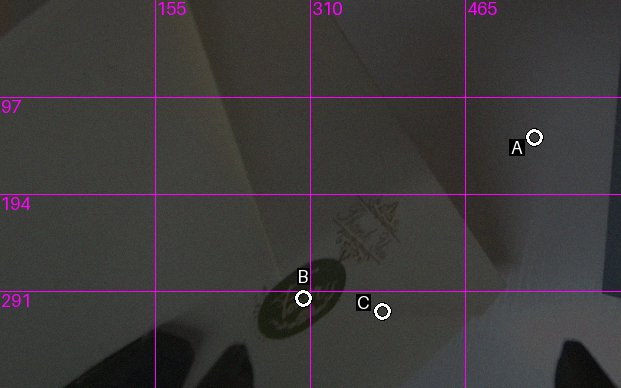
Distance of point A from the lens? approx. 0.245 m
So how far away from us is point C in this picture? approx. 0.213 m
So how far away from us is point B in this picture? approx. 0.182 m
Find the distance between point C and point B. approx. 0.045 m
